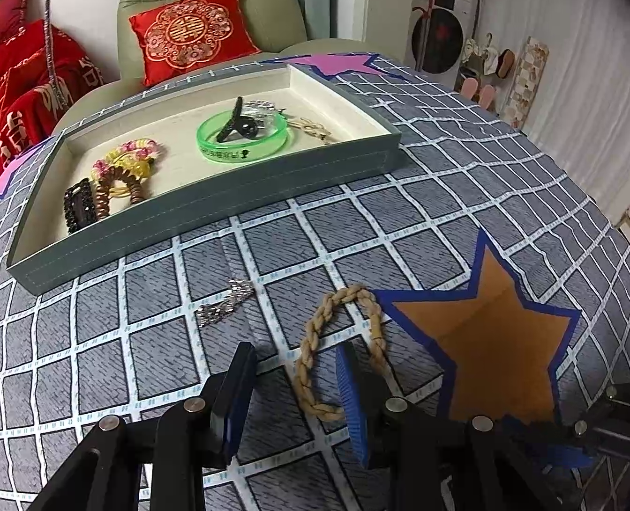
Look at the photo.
[INFO] camera range to point 266,176: 16.5 cm
[INFO] distance camera to point 356,426: 7.2 cm
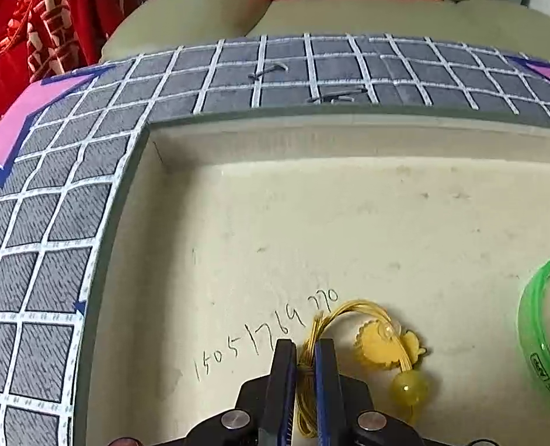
[INFO] camera range to point 101,162: 21.0 cm
[INFO] distance camera to point 536,357: 10.6 cm
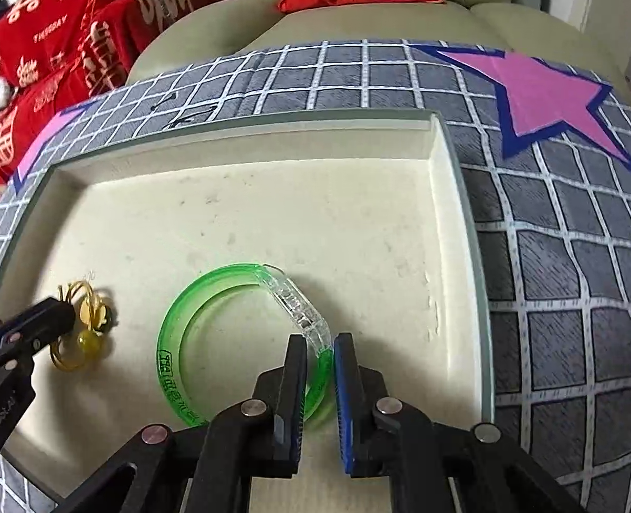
[INFO] camera range to point 126,171: 20.2 cm
[INFO] distance camera to point 405,422: 6.7 cm
